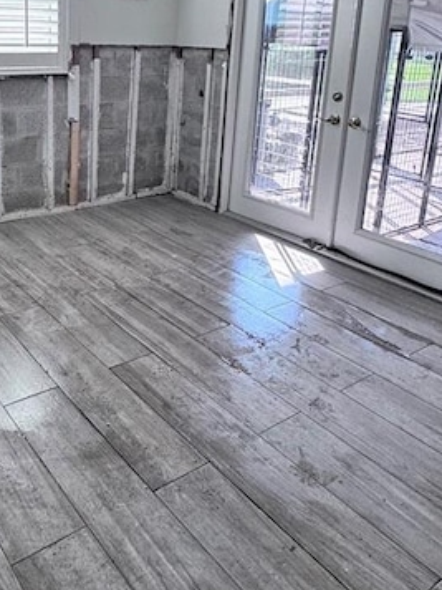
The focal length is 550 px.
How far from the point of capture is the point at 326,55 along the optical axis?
348 centimetres

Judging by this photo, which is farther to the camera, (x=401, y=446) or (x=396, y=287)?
(x=396, y=287)

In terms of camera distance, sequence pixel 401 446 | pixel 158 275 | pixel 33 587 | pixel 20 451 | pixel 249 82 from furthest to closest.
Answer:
1. pixel 249 82
2. pixel 158 275
3. pixel 401 446
4. pixel 20 451
5. pixel 33 587

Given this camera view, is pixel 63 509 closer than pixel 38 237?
Yes

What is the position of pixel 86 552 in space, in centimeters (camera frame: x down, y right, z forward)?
(69, -40, 171)

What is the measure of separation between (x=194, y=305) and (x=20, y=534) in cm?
155

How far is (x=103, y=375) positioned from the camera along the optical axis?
95.4 inches

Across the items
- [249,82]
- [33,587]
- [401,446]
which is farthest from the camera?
[249,82]

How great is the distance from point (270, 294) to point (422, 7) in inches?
70.2

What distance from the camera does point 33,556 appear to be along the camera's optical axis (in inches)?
65.7

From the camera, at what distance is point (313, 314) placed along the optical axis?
314 centimetres

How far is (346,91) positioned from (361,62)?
0.64 ft

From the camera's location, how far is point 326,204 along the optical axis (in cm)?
380

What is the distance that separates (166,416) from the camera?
7.42 feet

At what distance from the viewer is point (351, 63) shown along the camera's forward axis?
335cm

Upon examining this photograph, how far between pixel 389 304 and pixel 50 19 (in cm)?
283

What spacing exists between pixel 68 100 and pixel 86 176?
0.65 meters

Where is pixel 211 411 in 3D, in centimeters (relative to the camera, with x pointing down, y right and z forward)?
(41, -7, 233)

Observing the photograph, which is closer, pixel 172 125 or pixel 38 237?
pixel 38 237

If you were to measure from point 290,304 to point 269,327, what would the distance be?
307 millimetres

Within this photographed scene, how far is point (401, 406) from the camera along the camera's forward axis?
2540mm

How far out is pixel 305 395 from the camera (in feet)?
8.25

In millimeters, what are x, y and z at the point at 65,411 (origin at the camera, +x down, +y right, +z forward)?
(422, -608, 2193)
